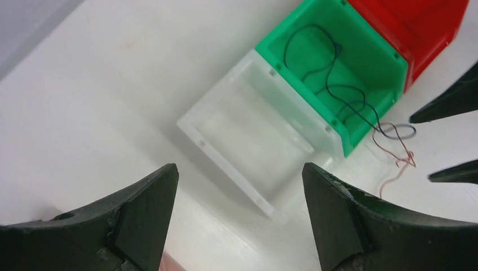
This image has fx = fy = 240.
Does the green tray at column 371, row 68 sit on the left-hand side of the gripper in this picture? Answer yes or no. no
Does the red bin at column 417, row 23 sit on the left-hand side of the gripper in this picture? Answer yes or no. no
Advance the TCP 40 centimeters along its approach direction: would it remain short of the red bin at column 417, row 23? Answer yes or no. no
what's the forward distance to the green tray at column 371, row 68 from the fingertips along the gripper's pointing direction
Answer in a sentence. The remaining forward travel before the fingers are even with the green tray at column 371, row 68 is 193 millimeters.
